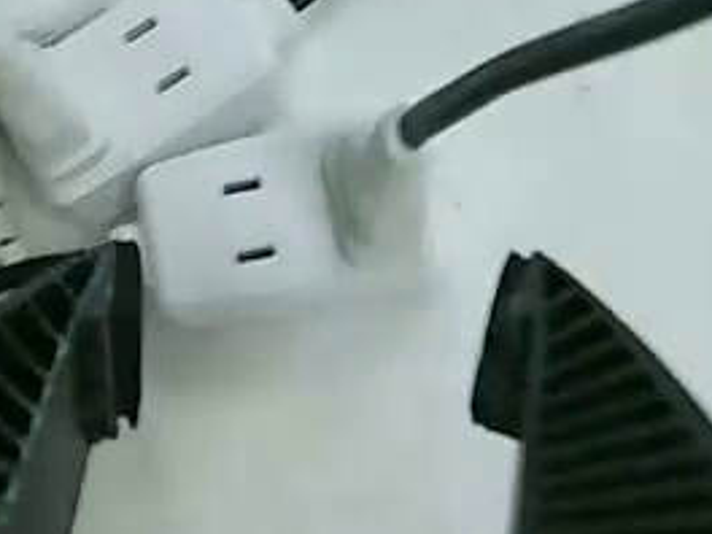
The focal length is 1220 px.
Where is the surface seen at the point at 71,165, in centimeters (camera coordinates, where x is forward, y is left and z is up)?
(21.7, 5.1, 1.8)

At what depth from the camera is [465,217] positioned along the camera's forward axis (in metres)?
0.223

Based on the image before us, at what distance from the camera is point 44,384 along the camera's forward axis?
11.1cm

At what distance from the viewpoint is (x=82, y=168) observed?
219mm

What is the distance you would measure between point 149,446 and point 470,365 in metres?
0.059

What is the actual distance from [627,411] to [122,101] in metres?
0.136

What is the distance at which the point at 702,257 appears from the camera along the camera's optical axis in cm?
21.5

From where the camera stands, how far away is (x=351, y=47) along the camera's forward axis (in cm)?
23.2

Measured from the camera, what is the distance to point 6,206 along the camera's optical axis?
0.224 meters

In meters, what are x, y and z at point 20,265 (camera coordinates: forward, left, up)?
(0.229, 0.064, 0.000)

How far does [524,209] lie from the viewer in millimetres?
222

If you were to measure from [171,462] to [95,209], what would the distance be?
4.8cm

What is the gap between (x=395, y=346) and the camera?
0.221 meters

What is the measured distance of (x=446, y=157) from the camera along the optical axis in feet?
0.739

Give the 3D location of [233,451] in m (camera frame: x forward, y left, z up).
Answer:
(0.222, 0.022, -0.033)
